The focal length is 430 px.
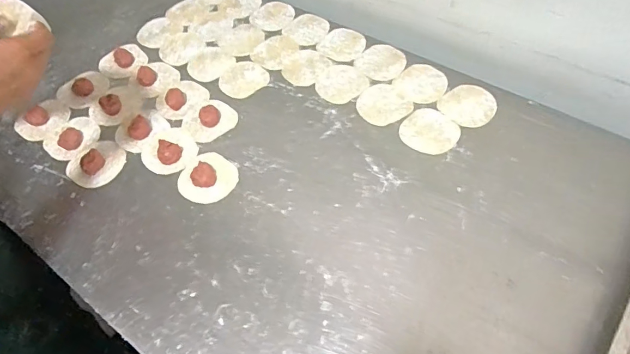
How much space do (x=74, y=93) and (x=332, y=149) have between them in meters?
0.456

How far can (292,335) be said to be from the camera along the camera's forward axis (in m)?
0.489

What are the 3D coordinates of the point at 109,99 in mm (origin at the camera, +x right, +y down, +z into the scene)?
(-333, -126, 691)

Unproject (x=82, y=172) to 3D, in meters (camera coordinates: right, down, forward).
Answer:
(-0.344, -0.006, 0.632)

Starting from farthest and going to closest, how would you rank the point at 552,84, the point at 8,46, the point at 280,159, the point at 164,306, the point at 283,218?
1. the point at 552,84
2. the point at 280,159
3. the point at 283,218
4. the point at 164,306
5. the point at 8,46

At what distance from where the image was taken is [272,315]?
0.511 meters

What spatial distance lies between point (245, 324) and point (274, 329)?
0.035 m

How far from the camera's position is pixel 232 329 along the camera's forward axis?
50.4cm

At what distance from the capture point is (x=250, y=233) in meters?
0.569

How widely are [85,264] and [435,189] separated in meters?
0.476

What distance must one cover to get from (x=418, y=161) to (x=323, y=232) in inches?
6.83

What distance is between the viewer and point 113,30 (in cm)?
84.8

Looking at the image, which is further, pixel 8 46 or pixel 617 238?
pixel 617 238

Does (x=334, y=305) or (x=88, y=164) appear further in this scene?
(x=88, y=164)

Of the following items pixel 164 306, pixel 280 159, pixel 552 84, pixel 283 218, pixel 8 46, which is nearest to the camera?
pixel 8 46

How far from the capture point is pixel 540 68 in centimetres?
71.2

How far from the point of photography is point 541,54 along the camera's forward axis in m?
0.711

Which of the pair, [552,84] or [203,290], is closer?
[203,290]

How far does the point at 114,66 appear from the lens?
74.5cm

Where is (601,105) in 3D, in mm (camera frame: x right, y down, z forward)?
(444, -111, 661)

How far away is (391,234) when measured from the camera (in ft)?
1.817

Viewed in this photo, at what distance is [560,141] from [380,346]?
40.6 centimetres

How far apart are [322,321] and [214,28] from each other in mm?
579
